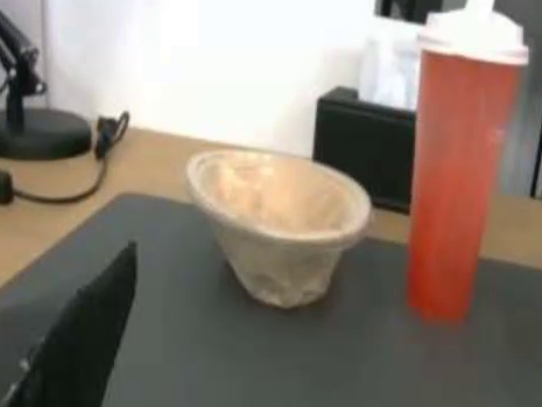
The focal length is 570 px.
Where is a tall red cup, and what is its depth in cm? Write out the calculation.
Pixel: (467, 93)
Endpoints: (413, 180), (495, 186)
Size in the image = √((495 - 413)² + (186 - 180)²) = 82 px
Real size ≈ 6.6 cm
Distance from the camera = focal length × real size / size in the image = 570 × 6.6 / 82 = 45.9 cm
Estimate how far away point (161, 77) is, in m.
0.919
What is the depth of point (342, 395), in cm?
38.3
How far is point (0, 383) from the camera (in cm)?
8.6
